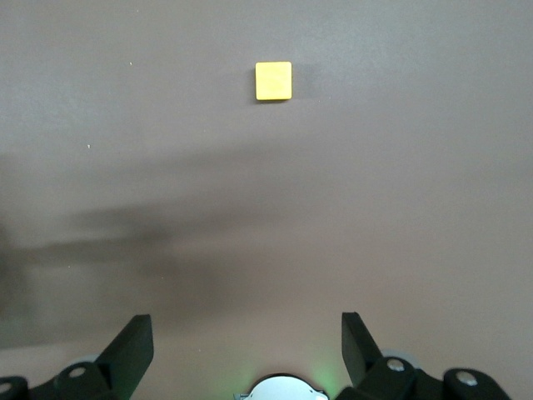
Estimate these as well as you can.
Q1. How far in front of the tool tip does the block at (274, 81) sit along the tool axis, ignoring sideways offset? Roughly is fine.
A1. 31 centimetres

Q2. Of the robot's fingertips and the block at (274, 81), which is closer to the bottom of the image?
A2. the robot's fingertips

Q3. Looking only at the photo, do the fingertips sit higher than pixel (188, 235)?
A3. no

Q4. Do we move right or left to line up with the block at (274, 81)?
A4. right

